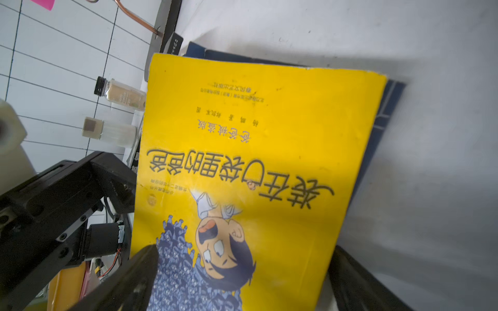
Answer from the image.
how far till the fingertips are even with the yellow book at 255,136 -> Counting only the direction the gripper points, the yellow book is ahead of the jaw tips by 27 millimeters.
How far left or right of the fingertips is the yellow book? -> The side-to-side move that centers the gripper on the yellow book is 6 millimeters right.
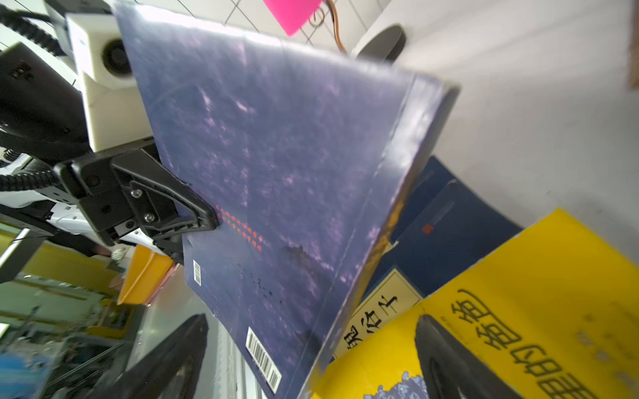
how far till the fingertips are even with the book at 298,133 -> Counting only the direction the gripper points, the book at 298,133 is ahead of the jaw tips by 13 millimeters.
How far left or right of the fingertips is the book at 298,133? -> The side-to-side move that centers the gripper on the book at 298,133 is 5 millimeters left.
